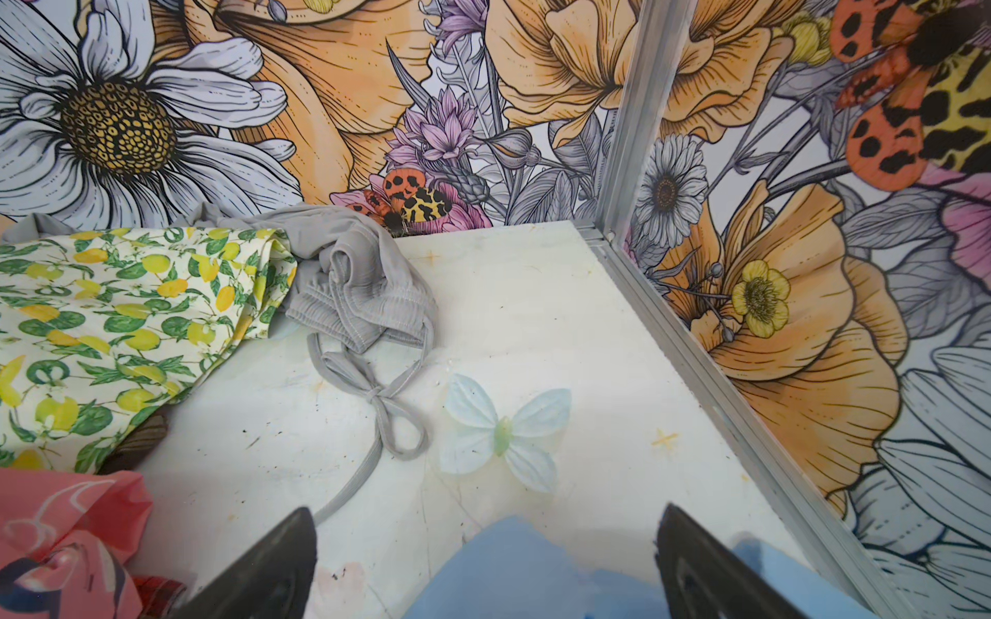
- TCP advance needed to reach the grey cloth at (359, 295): 23 cm
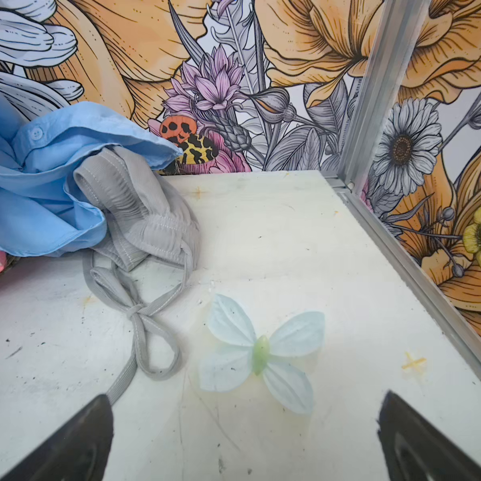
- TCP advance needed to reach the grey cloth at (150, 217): 17 cm
